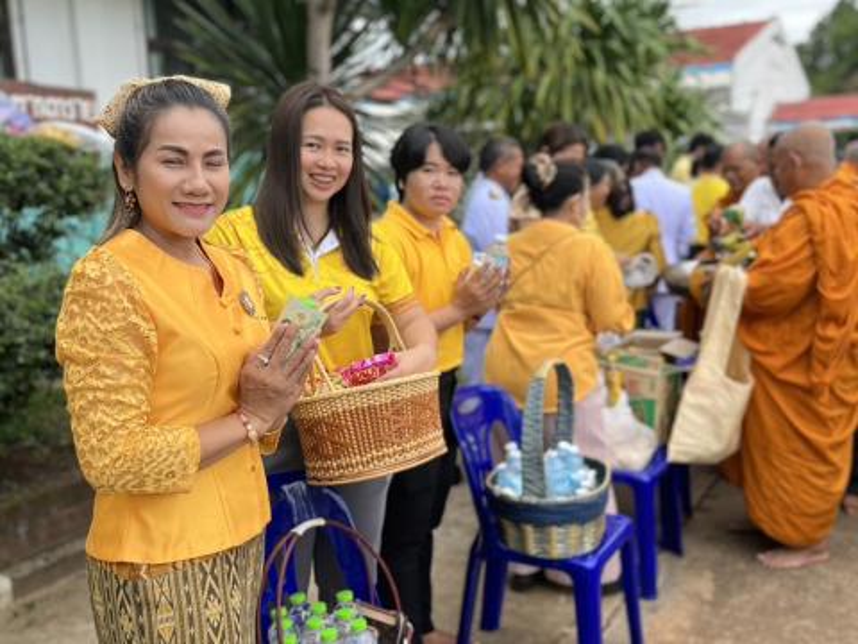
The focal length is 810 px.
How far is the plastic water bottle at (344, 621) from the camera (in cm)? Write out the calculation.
Edge pixels: (343, 607), (343, 638)
Physical size ≈ 6.2 cm
Apparent size = 638 − 607 = 31 px
Depth = focal length × physical size ÷ apparent size = 810 × 6.2 ÷ 31 = 162.0 cm
